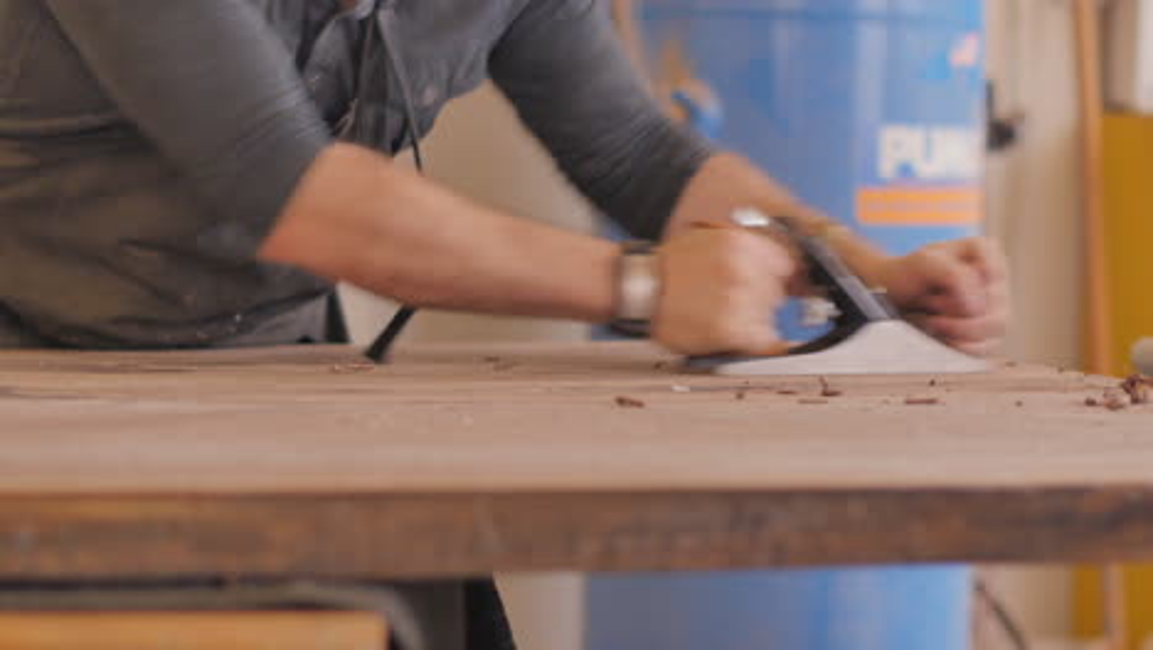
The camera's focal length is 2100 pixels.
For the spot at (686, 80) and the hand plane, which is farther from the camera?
spot at (686, 80)
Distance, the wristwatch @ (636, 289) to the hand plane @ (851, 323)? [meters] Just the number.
0.15
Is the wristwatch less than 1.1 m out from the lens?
no
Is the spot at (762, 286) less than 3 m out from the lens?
yes
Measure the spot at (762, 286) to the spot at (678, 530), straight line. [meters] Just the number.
0.45
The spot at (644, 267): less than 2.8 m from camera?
yes
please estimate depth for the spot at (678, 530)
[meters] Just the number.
0.94
